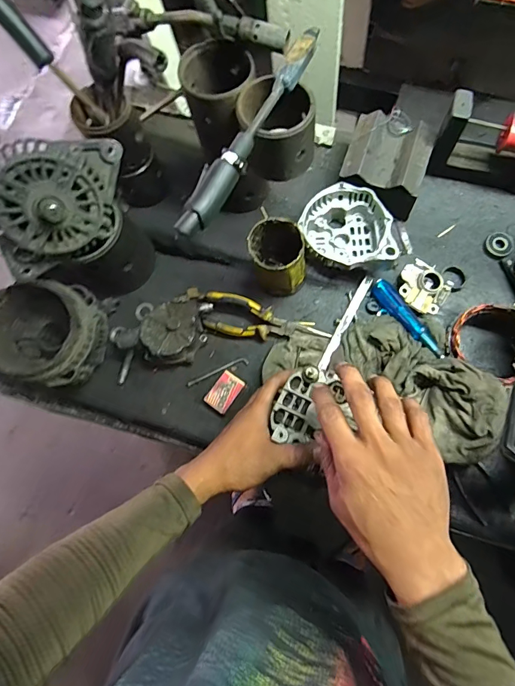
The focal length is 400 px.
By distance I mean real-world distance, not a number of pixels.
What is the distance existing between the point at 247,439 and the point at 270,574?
6.71 inches

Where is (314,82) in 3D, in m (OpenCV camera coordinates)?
(0.110, -0.488, 0.727)

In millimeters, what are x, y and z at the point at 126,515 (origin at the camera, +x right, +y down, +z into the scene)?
(-119, 159, 400)

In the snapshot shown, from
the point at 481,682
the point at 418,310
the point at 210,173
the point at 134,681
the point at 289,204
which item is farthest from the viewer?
the point at 289,204

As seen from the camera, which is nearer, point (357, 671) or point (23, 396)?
point (357, 671)

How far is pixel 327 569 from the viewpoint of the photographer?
1.037 meters

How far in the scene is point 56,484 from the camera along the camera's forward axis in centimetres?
145.9

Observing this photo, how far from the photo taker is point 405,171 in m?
0.555

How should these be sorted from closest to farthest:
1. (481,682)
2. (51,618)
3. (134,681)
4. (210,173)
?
(481,682) < (134,681) < (51,618) < (210,173)

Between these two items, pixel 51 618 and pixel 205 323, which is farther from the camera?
pixel 205 323

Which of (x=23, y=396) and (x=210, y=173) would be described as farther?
(x=23, y=396)

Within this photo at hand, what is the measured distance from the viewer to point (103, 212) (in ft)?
1.697

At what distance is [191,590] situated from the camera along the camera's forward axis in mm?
459

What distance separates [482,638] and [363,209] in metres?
0.532

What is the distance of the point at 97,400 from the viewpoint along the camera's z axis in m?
0.639

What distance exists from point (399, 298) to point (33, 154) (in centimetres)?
48.3

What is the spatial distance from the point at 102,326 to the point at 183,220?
271mm

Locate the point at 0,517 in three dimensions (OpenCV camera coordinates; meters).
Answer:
(-0.842, 0.575, 1.471)

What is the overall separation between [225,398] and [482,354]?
0.384 metres

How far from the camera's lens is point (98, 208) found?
510 millimetres

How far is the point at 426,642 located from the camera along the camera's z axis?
0.912 ft

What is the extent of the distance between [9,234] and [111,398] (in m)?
0.265

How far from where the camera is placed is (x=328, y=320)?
1.996 feet
